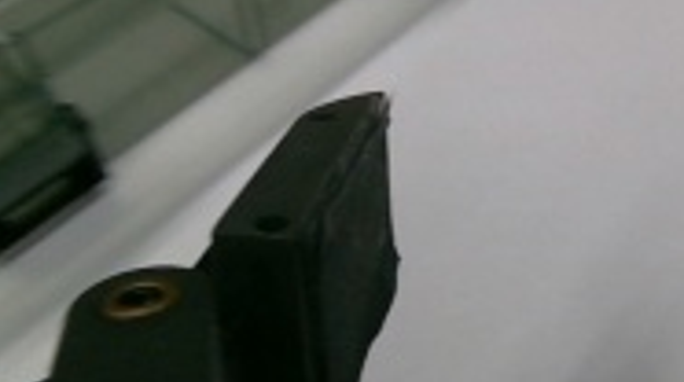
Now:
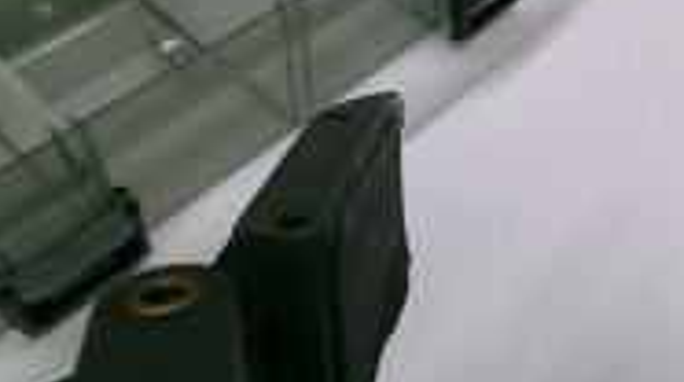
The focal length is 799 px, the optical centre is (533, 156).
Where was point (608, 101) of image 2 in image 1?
[564, 17]
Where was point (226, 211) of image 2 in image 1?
[183, 147]
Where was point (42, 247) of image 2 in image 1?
out of view
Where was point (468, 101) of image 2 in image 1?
[423, 26]
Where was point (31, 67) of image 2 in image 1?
out of view
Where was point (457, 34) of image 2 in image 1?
out of view
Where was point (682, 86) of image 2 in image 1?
out of view
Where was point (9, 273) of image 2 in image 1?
out of view
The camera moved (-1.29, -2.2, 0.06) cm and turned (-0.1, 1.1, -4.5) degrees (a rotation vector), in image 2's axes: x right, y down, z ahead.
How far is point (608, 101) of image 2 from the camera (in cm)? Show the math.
Match in image 1: (564, 17)
Lens distortion: small
Corrected for the turn = (564, 17) rotated by (0.1, -1.1, 4.5) degrees = (560, 18)
Disparity in y = 18 − 101 = -83 px
Pixels from centre = 18 − 156 = -138 px
Depth = (focal length × move down − pixels from centre × move ahead) ÷ disparity = (799 × (-2.2) − (-138) × 0.06) ÷ (-83) = (-1757.8 − (-8.28)) ÷ (-83) = -1749.52 ÷ (-83) = 21.1 cm
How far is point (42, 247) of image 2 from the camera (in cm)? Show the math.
Match in image 1: out of view, so can't triangulate
Estimated depth ≈ 13.4 cm
